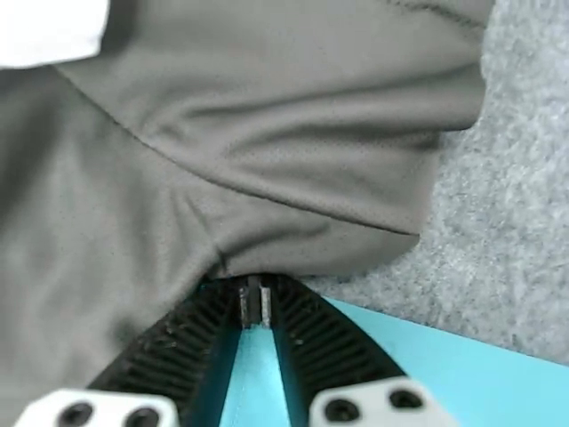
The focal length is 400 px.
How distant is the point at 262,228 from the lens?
132 mm

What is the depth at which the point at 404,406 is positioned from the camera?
90mm

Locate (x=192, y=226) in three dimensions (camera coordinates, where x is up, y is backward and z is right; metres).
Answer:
(-0.006, -0.133, -0.027)

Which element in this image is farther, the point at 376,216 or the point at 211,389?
the point at 376,216

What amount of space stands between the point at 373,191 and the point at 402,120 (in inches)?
0.95

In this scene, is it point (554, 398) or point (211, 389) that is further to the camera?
point (554, 398)

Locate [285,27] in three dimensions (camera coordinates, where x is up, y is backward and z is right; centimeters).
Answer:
(5.5, -12.4, 0.4)

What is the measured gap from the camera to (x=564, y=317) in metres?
0.131

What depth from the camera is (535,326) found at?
5.16 inches

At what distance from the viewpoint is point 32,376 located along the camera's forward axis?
137 millimetres

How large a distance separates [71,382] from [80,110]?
0.089 m

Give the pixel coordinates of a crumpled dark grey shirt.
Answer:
[223, 133]

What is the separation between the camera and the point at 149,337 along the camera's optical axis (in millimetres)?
112

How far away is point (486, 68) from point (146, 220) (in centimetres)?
11.5

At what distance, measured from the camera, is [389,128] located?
12.9cm

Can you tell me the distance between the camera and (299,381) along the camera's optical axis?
0.318 ft

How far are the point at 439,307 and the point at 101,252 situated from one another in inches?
4.36
